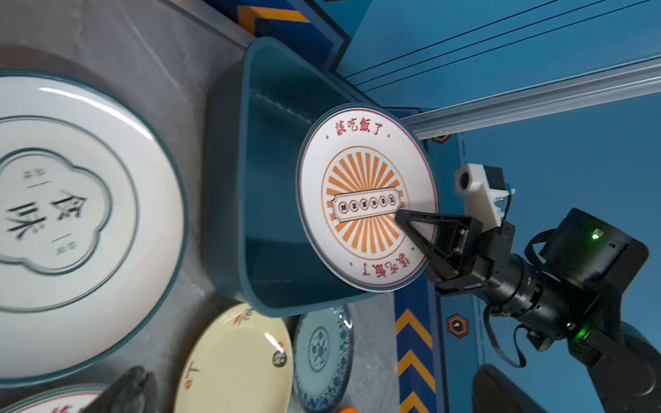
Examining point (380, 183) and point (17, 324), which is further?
point (380, 183)

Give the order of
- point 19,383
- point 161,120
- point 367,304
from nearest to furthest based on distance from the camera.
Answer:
point 19,383 < point 161,120 < point 367,304

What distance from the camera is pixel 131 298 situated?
9.94 inches

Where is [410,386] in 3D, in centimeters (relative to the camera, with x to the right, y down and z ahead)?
(17.4, 37.5, 77.1)

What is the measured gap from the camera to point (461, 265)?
351 mm

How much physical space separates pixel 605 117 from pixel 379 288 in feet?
1.90

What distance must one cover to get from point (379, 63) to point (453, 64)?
12.6 cm

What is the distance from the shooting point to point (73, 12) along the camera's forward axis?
0.24m

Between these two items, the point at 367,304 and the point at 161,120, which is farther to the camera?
the point at 367,304

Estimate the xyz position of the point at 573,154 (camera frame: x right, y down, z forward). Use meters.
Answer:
(0.450, -0.091, 0.646)

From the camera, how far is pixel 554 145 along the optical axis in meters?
0.66

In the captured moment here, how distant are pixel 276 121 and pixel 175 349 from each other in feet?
0.85

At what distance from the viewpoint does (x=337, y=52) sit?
0.49 metres

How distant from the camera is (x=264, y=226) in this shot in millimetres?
386

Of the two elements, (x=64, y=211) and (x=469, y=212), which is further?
(x=469, y=212)

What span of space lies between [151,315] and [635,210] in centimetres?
74.5

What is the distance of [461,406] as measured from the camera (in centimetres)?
71.7

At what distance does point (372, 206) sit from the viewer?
364 millimetres

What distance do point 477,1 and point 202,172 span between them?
37.6 cm

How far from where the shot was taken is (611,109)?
62.2 centimetres

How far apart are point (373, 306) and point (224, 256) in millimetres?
410

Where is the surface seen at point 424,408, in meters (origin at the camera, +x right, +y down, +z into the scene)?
(0.202, 0.409, 0.753)

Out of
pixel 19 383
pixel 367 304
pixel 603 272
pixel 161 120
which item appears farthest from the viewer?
pixel 367 304
